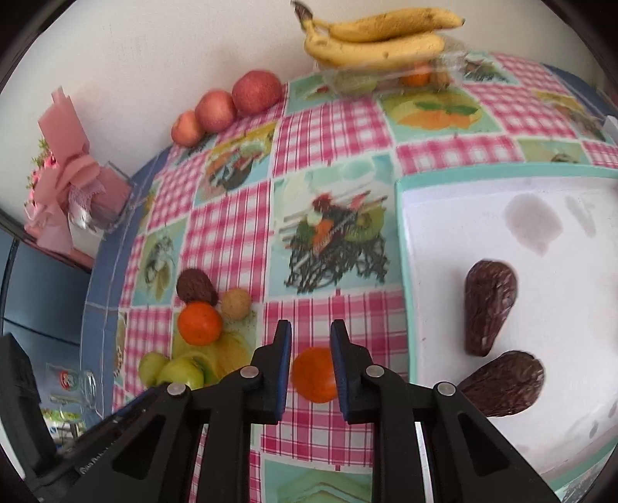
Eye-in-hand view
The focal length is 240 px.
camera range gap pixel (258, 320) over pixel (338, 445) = 5.8 centimetres.
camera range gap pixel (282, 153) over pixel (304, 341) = 7.5 centimetres.
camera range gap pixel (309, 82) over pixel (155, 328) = 6.1 centimetres.
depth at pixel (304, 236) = 19.4 centimetres.
